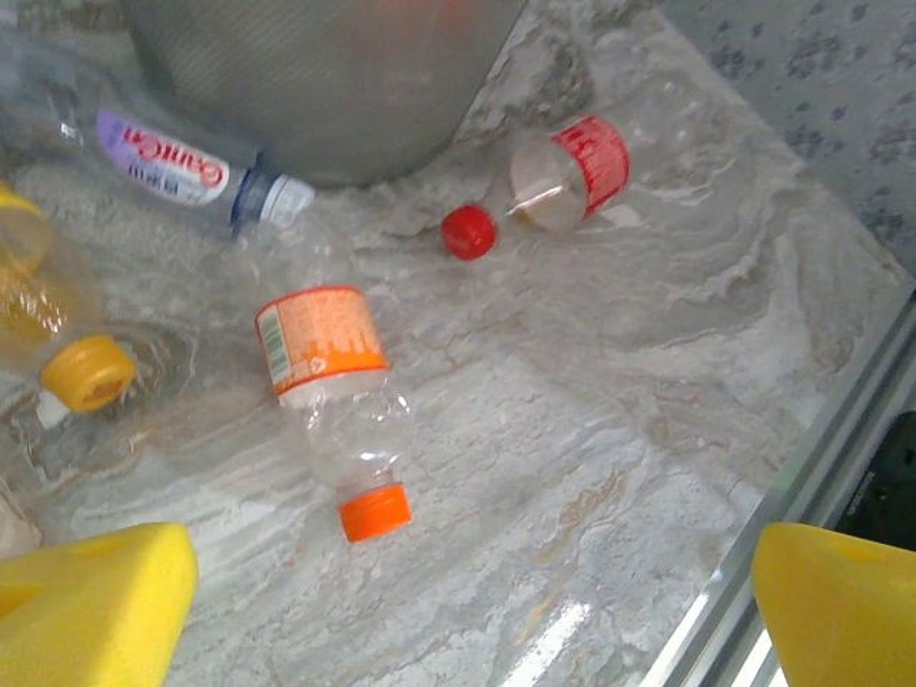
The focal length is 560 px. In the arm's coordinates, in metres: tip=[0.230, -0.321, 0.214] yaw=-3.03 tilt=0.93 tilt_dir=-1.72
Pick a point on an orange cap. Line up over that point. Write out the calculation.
Orange cap: at (379, 511)
Going straight down, the gripper lands at: (338, 590)
Gap right in the image: about 0.009 m
Gap up in the image: about 0.030 m
Image right, in the arm's axes = (cos(yaw), sin(yaw)) = (cos(-3.03), sin(-3.03)) = (-0.994, -0.111)
Image up, in the arm's axes = (-sin(yaw), cos(yaw)) = (0.111, -0.994)
Move = gap right * image right + gap up * image up = 0.009 * (-0.994, -0.111) + 0.030 * (0.111, -0.994) = (-0.006, -0.031) m
Target = tip + move = (0.230, -0.321) + (-0.006, -0.031) = (0.224, -0.352) m
Length of the move = sqrt((-0.006)^2 + (-0.031)^2) = 0.032 m
Lined up to begin with (within 0.02 m)? 0.032 >= 0.02, so no
